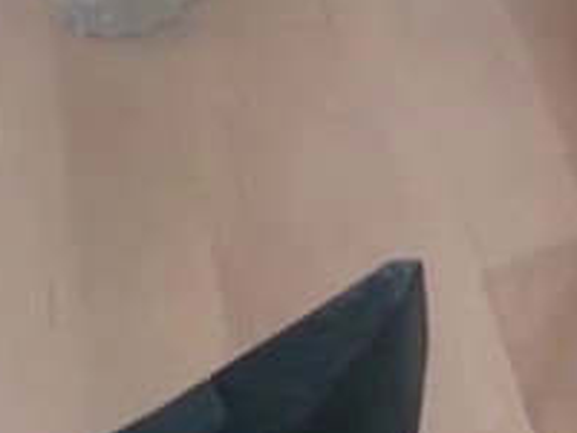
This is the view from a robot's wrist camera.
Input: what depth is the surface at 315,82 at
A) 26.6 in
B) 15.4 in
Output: B)
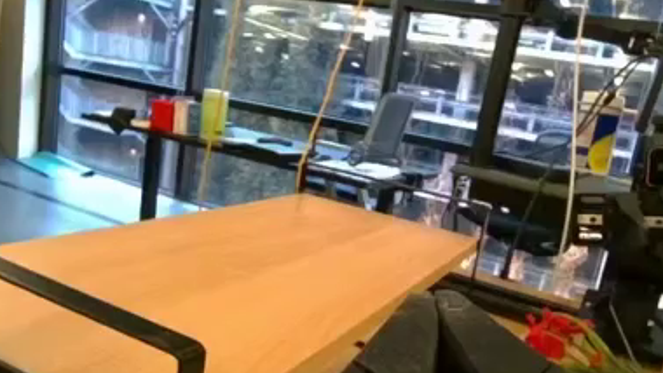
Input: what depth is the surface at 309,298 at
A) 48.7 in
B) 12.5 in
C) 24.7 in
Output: B)
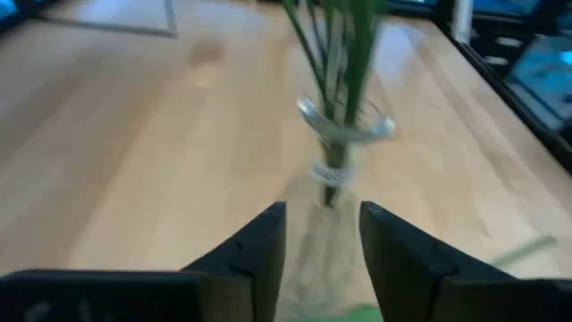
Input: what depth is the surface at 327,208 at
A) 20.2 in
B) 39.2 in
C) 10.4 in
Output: C)
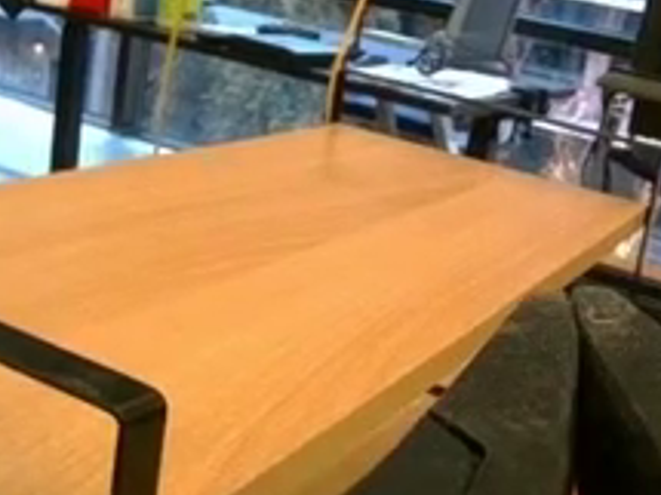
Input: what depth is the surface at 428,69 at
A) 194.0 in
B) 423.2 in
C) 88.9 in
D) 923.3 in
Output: C)
